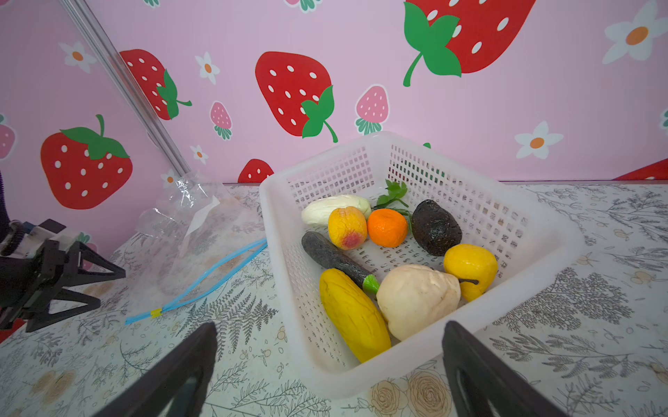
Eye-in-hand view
> Which way do you tap the yellow-tipped slider at [156, 312], right or left in this view, to open the gap between it and the dark green cucumber-like toy at [332, 258]?
Left.
> Suppose a straight sweep across the picture passes the yellow-tipped slider at [156, 312] and then the dark green cucumber-like toy at [332, 258]. Does it end on the right or left side?
Right.
